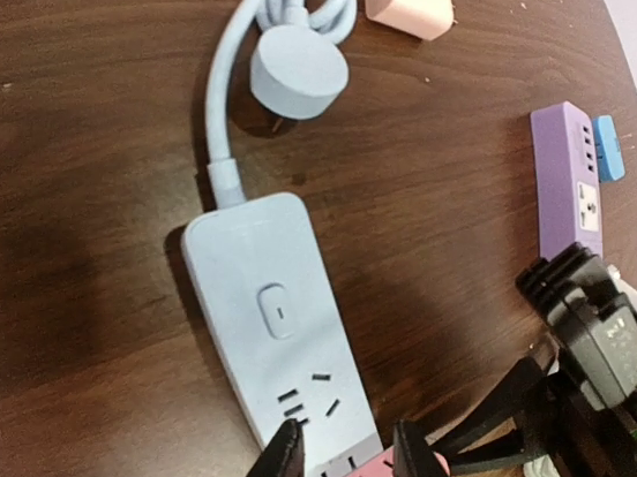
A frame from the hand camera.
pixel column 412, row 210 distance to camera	19.3 cm
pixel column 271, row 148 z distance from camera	16.1 cm
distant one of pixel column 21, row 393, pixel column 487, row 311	pixel column 487, row 311
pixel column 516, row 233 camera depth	23.4 cm
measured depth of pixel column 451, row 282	20.3 cm
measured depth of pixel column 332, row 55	13.8 cm
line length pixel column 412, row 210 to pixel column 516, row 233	9.3 cm
